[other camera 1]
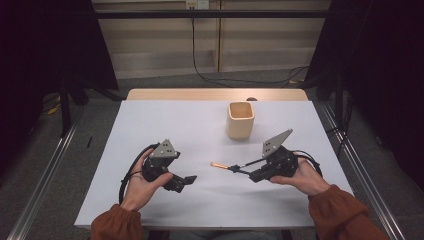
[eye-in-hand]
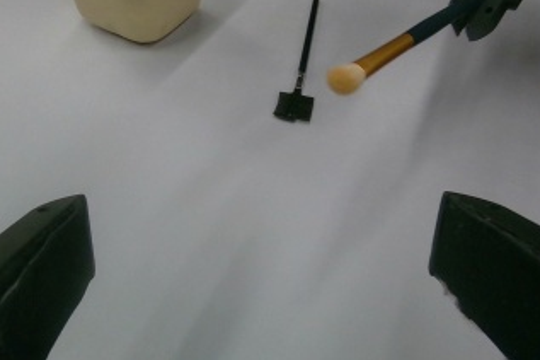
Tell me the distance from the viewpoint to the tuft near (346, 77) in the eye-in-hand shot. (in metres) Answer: Estimated at 0.130m.
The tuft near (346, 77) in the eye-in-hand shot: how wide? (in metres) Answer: I'd put it at 0.013m.
